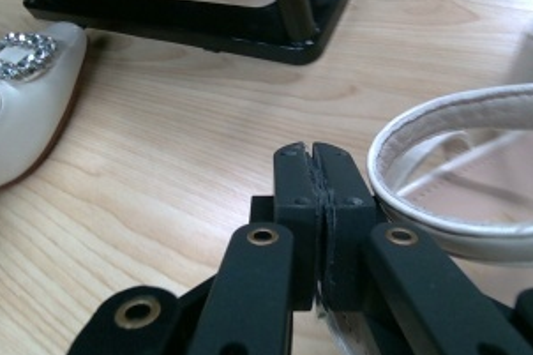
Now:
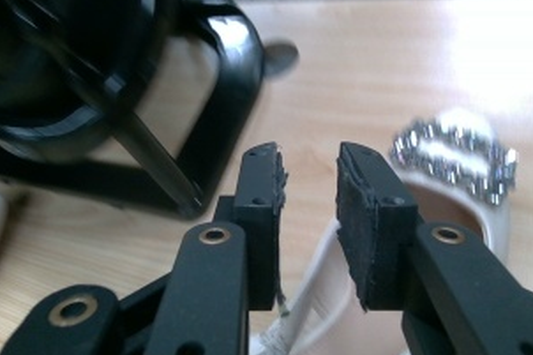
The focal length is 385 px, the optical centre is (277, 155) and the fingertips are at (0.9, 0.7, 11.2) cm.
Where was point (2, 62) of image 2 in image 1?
out of view
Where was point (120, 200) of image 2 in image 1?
[216, 42]
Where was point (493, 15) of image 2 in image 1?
out of view
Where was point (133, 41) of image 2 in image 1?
out of view
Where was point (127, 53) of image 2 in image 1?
out of view
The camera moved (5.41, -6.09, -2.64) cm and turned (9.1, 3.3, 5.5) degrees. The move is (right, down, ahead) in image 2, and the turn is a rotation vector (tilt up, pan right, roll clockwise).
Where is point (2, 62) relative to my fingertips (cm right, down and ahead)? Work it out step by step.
Match in image 1: out of view, so can't triangulate
Estimated depth ≈ 15.7 cm
Right of the camera = (x − centre x) × depth ÷ focal length = (2 − 277) × 15.7 ÷ 385 = -11.2 cm
Down from the camera = (y − centre y) × depth ÷ focal length = (62 − 155) × 15.7 ÷ 385 = -3.8 cm
From the fingertips = (right, down, depth) − fingertips = (-11.2, -3.8, 15.7) − (0.9, 0.7, 11.2) = (-12.1, -4.5, 4.5) cm
Is that point where the fingertips would close? no
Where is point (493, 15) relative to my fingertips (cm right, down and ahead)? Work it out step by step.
Match in image 1: out of view, so can't triangulate
Estimated depth ≈ 29.0 cm
Right of the camera ≈ 16.4 cm
Down from the camera ≈ -10.7 cm
From the fingertips = (right, down, depth) − fingertips = (16.4, -10.7, 29.0) − (0.9, 0.7, 11.2) = (15.5, -11.4, 17.8) cm
Is that point where the fingertips would close? no
